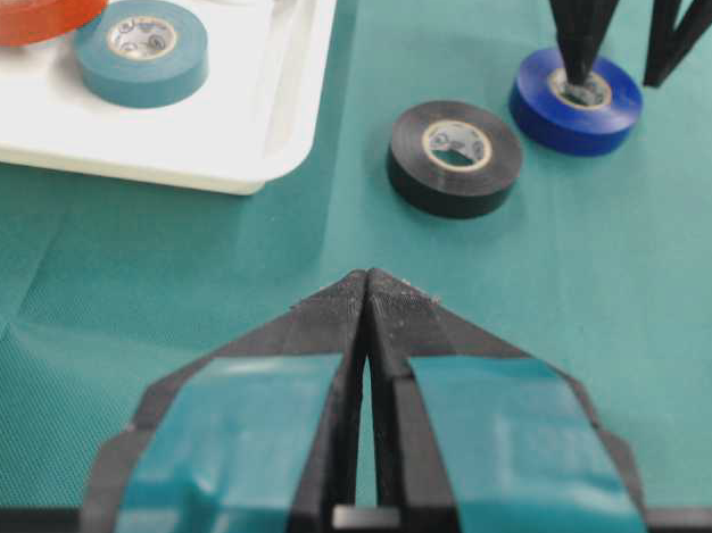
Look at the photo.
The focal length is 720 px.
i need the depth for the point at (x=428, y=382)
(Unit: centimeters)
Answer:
I'd estimate 8.3 cm.
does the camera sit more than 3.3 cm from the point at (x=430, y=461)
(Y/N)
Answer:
Y
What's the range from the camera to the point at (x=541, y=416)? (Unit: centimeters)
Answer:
Looks like 7.7 cm.
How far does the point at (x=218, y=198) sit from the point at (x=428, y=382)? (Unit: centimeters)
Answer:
21.2 cm or so.
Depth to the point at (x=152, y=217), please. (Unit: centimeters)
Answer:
Roughly 27.2 cm.
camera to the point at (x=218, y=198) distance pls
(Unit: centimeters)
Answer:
Maybe 28.2 cm.
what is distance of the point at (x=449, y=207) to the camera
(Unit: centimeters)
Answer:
It's about 28.5 cm away.
